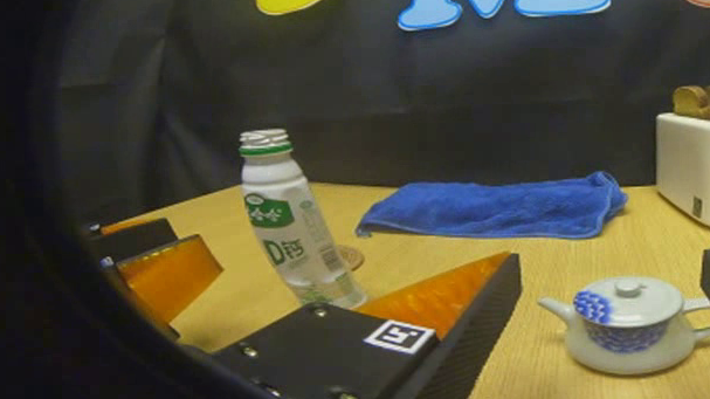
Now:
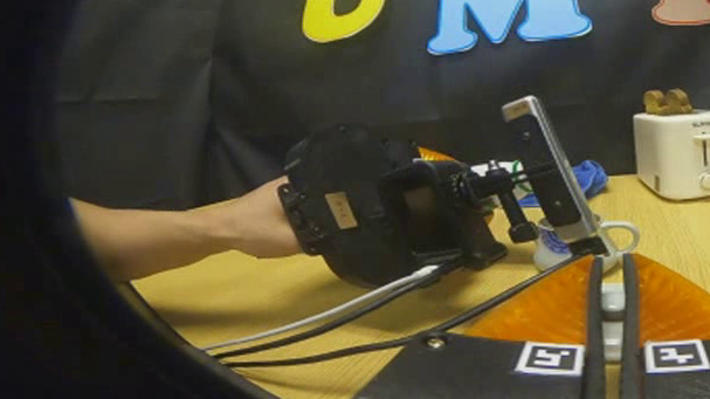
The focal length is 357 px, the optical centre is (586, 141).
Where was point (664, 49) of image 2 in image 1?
[692, 36]
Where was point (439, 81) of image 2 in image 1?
[411, 64]
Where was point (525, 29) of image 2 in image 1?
[524, 2]
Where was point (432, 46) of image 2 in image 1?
[404, 19]
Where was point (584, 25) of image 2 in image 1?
out of view
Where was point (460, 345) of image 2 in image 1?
on the gripper
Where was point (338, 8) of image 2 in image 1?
out of view
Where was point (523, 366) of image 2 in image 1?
on the gripper
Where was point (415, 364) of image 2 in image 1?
on the gripper
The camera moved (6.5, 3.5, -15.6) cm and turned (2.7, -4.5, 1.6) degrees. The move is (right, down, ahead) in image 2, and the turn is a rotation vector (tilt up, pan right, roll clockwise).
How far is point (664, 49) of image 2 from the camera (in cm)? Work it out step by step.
Match in image 1: (692, 36)
Lens distortion: too large to triangulate
Depth: about 74.1 cm
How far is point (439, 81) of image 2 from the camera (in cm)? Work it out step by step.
Match in image 1: (411, 64)
Lens distortion: too large to triangulate
Depth: about 74.6 cm
